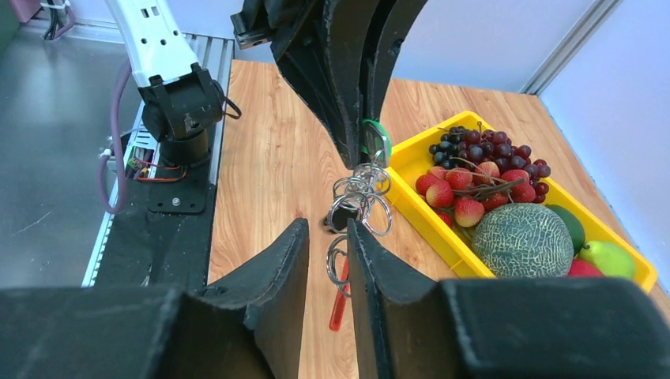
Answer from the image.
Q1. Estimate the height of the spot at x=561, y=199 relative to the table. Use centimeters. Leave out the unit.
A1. 5.6

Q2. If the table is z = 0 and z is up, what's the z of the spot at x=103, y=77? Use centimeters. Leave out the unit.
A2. 0.0

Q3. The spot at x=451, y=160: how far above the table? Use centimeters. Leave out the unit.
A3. 3.6

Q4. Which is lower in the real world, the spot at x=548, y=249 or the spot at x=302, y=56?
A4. spot at x=548, y=249

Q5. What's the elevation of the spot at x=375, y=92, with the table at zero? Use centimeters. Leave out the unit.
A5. 31.2

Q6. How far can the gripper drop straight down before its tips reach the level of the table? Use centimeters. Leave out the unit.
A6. 28.7

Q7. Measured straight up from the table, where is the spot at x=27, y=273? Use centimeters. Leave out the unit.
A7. 0.0

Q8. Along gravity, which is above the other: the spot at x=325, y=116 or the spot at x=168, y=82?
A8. spot at x=325, y=116

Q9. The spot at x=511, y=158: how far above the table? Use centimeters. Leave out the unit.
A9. 9.3

